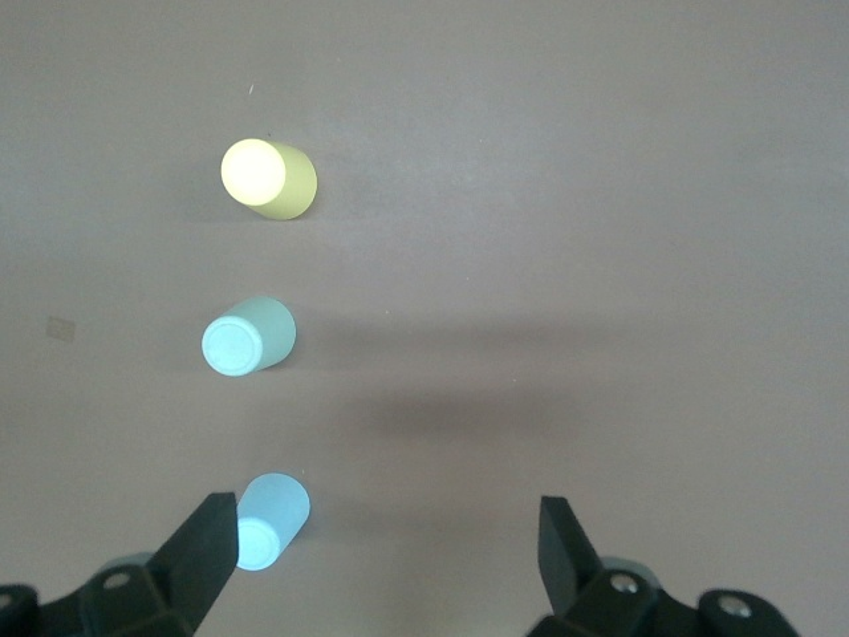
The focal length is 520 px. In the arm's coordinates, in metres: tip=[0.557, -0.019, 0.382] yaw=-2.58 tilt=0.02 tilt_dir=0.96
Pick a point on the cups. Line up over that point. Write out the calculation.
Cups: pixel (250, 341)
Where the gripper would land: (422, 331)
Offset right in the image: about -0.153 m
Offset up in the image: about 0.004 m
Image right, in the arm's axes = (cos(yaw), sin(yaw)) = (cos(-2.58), sin(-2.58)) = (-0.846, -0.533)
Image up, in the arm's axes = (-sin(yaw), cos(yaw)) = (0.533, -0.846)
Move = offset right * image right + offset up * image up = -0.153 * (-0.846, -0.533) + 0.004 * (0.533, -0.846) = (0.132, 0.078) m
Goal = tip + move = (0.557, -0.019) + (0.132, 0.078) = (0.689, 0.059) m
Length of the move = sqrt(0.132^2 + 0.078^2) = 0.153 m
Lined up before moving (within 0.02 m)? 0.153 >= 0.02, so no
